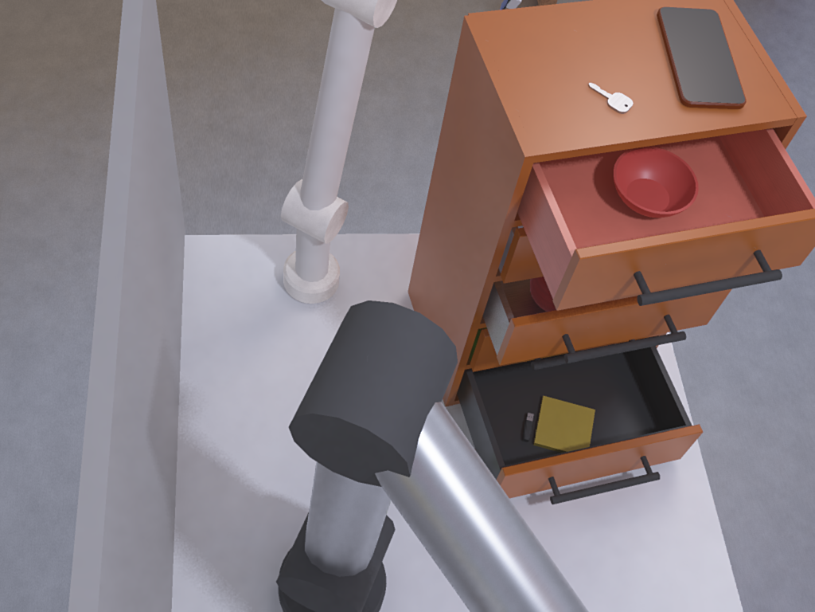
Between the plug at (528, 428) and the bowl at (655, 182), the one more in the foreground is the bowl.
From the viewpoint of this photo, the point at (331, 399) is 0.7 metres away.
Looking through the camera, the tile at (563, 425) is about 1.4 metres away.
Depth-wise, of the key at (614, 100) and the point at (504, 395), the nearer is the key at (614, 100).
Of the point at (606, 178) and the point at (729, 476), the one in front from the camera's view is the point at (606, 178).
